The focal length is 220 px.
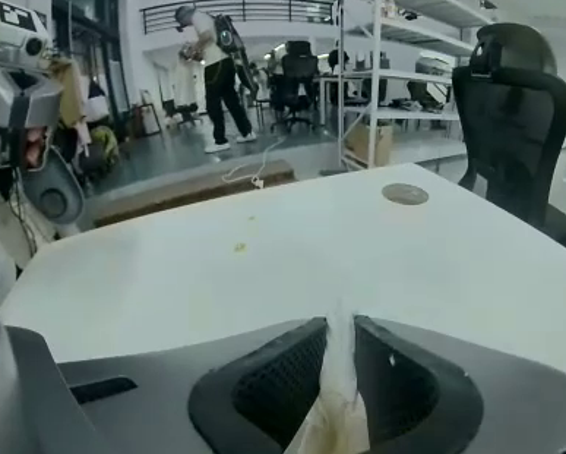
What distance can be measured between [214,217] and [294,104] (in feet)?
10.382

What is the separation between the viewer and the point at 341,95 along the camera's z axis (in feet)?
6.400

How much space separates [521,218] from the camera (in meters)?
0.446

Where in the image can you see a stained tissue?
(326, 423)

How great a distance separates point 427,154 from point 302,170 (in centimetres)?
151.1

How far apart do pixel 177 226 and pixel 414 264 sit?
0.240 metres

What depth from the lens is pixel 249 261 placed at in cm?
18.4

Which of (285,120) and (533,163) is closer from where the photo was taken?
(533,163)

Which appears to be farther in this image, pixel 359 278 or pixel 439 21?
pixel 439 21

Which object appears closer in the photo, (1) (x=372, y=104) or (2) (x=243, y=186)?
(1) (x=372, y=104)

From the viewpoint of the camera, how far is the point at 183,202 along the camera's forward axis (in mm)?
1859

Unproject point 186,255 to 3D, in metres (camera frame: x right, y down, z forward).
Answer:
(-0.088, 0.026, 0.203)

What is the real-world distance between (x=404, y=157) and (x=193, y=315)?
8.335ft

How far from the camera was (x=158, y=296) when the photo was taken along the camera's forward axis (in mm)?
166

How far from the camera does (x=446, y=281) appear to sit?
129 millimetres

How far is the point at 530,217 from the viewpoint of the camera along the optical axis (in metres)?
0.412

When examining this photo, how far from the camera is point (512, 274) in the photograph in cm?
11.3

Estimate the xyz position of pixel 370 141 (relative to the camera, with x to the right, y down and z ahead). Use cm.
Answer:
(73.7, -74.6, 171.7)
